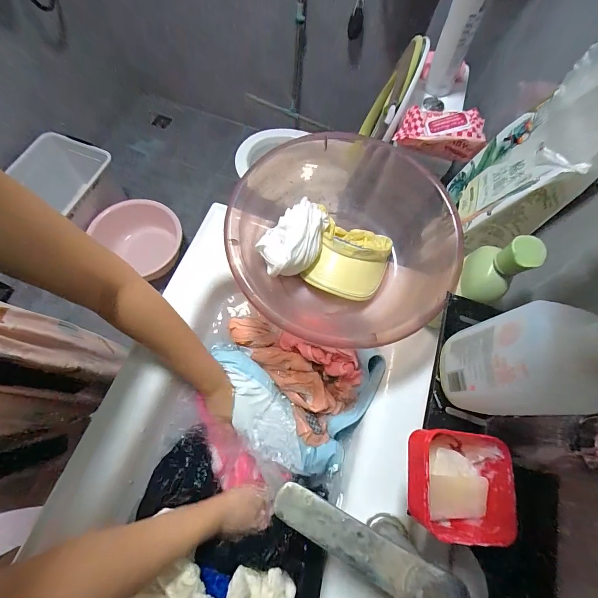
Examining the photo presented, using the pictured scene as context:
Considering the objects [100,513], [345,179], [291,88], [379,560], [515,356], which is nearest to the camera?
[515,356]

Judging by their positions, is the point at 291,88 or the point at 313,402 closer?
the point at 313,402

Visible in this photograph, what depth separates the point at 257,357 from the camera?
53.1 cm

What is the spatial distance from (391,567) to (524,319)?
257mm

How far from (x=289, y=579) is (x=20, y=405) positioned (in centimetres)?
45.3

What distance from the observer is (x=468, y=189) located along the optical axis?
0.54 metres

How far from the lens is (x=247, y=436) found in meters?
0.49

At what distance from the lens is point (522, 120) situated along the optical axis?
0.46 m

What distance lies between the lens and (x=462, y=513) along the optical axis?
0.921 ft

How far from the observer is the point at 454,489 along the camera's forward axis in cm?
28.0

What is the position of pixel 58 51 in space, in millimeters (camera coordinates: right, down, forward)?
(-908, -934, 1142)

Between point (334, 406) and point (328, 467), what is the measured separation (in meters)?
0.09

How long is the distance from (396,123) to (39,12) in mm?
1324

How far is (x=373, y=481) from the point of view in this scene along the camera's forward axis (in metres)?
0.54

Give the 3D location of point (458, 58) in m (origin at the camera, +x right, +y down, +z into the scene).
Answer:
(0.377, -0.567, 0.713)

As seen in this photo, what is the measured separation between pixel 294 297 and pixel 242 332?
0.11 metres

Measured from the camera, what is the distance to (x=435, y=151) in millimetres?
703

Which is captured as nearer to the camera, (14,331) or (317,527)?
(317,527)

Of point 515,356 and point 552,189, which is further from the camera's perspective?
point 552,189

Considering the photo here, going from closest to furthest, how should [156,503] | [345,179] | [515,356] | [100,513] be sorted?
[515,356] → [100,513] → [156,503] → [345,179]

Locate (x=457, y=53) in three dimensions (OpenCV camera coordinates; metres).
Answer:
(0.367, -0.570, 0.702)

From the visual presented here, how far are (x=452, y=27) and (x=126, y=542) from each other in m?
1.05

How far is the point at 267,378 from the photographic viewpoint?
0.52 meters
